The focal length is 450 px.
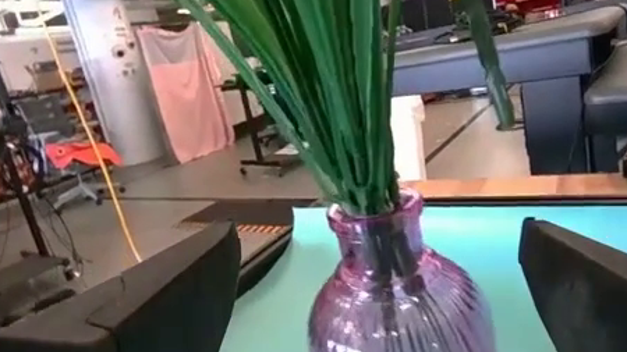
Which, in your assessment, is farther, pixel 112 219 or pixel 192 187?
pixel 192 187

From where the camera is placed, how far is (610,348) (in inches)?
2.91

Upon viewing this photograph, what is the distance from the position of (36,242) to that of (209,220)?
1.045 m

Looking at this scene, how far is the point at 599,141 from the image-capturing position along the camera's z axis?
22.30 inches

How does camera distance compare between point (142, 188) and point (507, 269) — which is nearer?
point (507, 269)

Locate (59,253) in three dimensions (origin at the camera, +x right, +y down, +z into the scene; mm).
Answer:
(-1599, 490, 2957)

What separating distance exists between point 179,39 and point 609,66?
17.773ft

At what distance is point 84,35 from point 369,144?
19.990 ft

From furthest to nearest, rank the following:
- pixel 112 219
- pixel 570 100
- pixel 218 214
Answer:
pixel 112 219 > pixel 218 214 > pixel 570 100

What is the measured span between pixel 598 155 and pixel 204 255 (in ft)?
2.066

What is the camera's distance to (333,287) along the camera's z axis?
0.148m

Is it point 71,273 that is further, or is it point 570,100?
point 71,273

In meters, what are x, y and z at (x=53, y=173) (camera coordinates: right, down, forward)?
(-2.227, -0.027, 4.006)

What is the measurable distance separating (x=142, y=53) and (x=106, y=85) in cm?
58.9

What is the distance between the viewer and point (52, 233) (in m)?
3.270

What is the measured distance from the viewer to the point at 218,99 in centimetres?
570.5

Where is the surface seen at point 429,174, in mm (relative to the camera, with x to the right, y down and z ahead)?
(772, -10, 2948)

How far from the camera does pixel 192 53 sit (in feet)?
18.048

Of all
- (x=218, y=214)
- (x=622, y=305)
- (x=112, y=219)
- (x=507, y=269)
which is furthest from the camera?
(x=112, y=219)

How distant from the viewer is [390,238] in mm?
133

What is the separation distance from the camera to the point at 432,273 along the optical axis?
138 millimetres

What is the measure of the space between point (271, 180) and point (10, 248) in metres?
1.872

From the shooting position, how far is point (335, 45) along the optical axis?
3.92 inches
